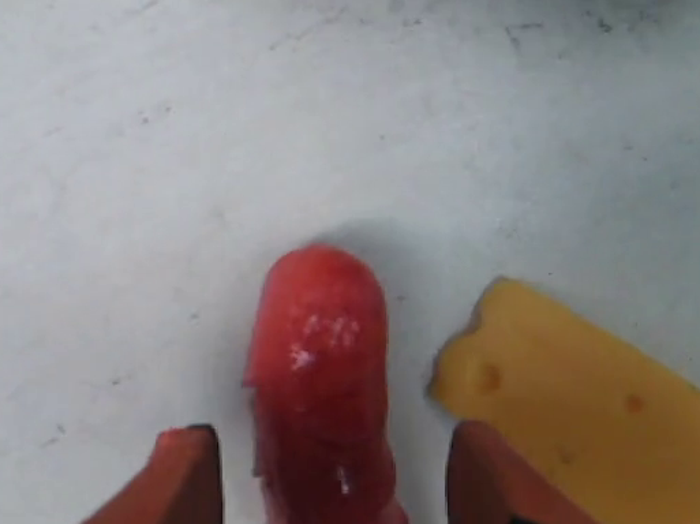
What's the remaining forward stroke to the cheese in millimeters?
13 millimeters
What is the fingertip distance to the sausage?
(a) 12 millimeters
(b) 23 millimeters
(a)
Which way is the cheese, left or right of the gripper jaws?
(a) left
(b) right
(b)
